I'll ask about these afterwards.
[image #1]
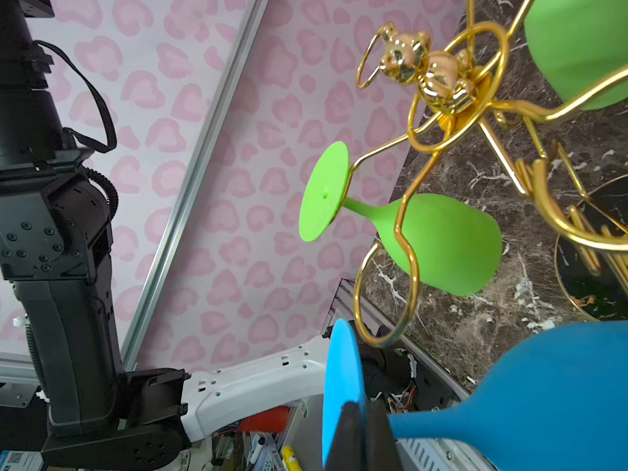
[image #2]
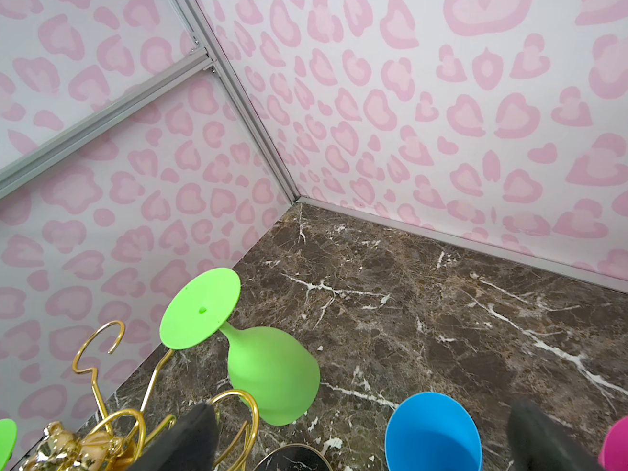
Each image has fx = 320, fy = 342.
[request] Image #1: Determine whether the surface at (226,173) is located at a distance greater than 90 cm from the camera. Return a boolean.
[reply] false
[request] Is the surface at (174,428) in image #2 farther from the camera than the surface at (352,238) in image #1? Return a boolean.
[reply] false
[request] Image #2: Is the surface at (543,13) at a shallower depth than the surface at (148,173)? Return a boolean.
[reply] true
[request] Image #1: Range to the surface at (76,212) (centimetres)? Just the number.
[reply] 29.7
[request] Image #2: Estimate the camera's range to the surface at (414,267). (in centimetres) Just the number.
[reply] 60.1
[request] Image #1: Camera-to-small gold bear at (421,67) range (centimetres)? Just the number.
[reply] 15.0
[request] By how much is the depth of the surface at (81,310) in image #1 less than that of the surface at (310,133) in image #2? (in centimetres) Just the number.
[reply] 42.2
